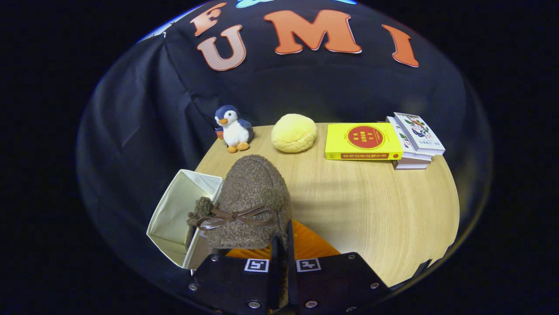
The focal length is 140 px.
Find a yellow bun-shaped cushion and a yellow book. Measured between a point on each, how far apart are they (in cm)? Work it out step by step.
Yellow bun-shaped cushion: at (294, 132), depth ≈ 46.8 cm
Yellow book: at (364, 141), depth ≈ 43.5 cm
Difference across the image ≈ 24.3 cm
Depth difference = 46.8 - 43.5 = 3.3 cm
Straight-line distance = sqrt(difference across the image^2 + depth difference^2) = sqrt(24.3^2 + 3.3^2) = 24.5 cm
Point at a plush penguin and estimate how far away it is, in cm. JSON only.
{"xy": [234, 129], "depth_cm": 56.7}
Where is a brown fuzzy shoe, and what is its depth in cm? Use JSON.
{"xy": [253, 201], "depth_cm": 13.2}
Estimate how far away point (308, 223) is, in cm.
35.0
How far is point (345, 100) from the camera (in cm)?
54.7
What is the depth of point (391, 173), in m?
0.381
